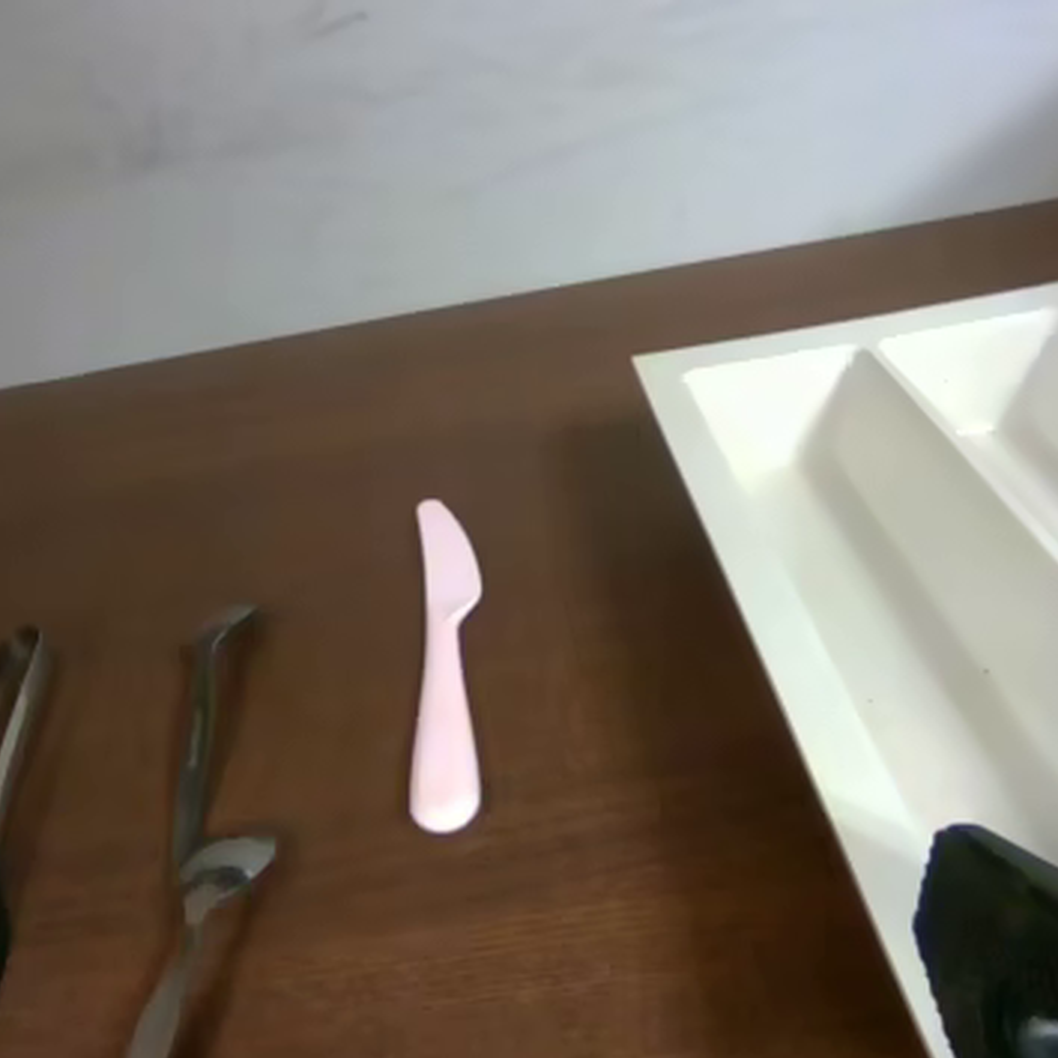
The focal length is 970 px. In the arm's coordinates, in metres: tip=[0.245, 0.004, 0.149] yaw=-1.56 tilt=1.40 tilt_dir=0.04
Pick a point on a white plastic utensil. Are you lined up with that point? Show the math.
White plastic utensil: at (443, 733)
Going straight down, the gripper lands: below the picture
Error right in the picture: about -0.033 m
Error up in the picture: about 0.165 m
Picture right, in the arm's axes = (cos(yaw), sin(yaw)) = (cos(-1.56), sin(-1.56)) = (0.011, -1.000)
Picture up, in the arm's axes = (-sin(yaw), cos(yaw)) = (1.000, 0.011)
Move = error right * picture right + error up * picture up = -0.033 * (0.011, -1.000) + 0.165 * (1.000, 0.011) = (0.165, 0.035) m
Target = tip + move = (0.245, 0.004) + (0.165, 0.035) = (0.410, 0.039) m
Length of the move = sqrt(0.165^2 + 0.035^2) = 0.169 m
Lined up (within 0.02 m)? 0.169 >= 0.02, so no
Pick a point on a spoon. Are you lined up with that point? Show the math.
Spoon: at (231, 862)
Going straight down, the gripper lands: below the picture
Error right in the picture: about -0.097 m
Error up in the picture: about 0.122 m
Picture right, in the arm's axes = (cos(yaw), sin(yaw)) = (cos(-1.56), sin(-1.56)) = (0.011, -1.000)
Picture up, in the arm's axes = (-sin(yaw), cos(yaw)) = (1.000, 0.011)
Move = error right * picture right + error up * picture up = -0.097 * (0.011, -1.000) + 0.122 * (1.000, 0.011) = (0.121, 0.098) m
Target = tip + move = (0.245, 0.004) + (0.121, 0.098) = (0.366, 0.102) m
Length of the move = sqrt(0.121^2 + 0.098^2) = 0.156 m
Lined up (within 0.02 m)? 0.156 >= 0.02, so no
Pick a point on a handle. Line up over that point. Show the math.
Handle: at (443, 796)
Going straight down, the gripper lands: below the picture
Error right in the picture: about -0.032 m
Error up in the picture: about 0.140 m
Picture right, in the arm's axes = (cos(yaw), sin(yaw)) = (cos(-1.56), sin(-1.56)) = (0.011, -1.000)
Picture up, in the arm's axes = (-sin(yaw), cos(yaw)) = (1.000, 0.011)
Move = error right * picture right + error up * picture up = -0.032 * (0.011, -1.000) + 0.140 * (1.000, 0.011) = (0.140, 0.034) m
Target = tip + move = (0.245, 0.004) + (0.140, 0.034) = (0.385, 0.038) m
Length of the move = sqrt(0.140^2 + 0.034^2) = 0.144 m
Lined up to begin with (within 0.02 m)? 0.144 >= 0.02, so no
